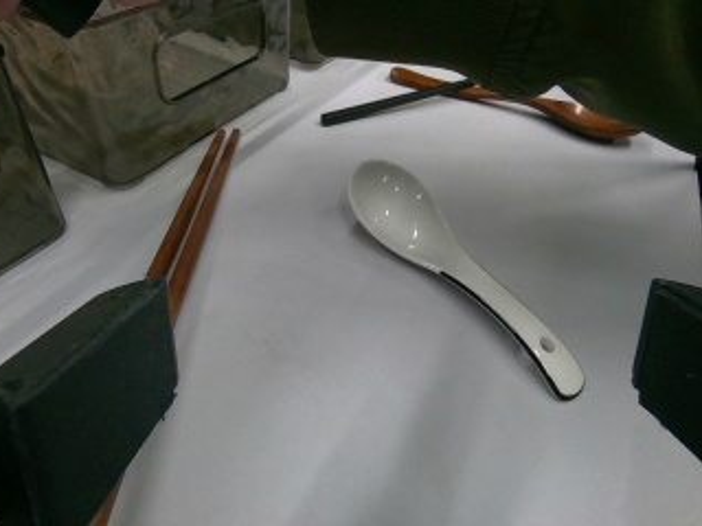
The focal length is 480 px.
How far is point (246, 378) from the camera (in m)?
0.17
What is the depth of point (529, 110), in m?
0.34
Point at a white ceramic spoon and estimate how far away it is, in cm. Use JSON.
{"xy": [444, 257], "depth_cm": 20.7}
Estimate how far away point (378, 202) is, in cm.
22.0
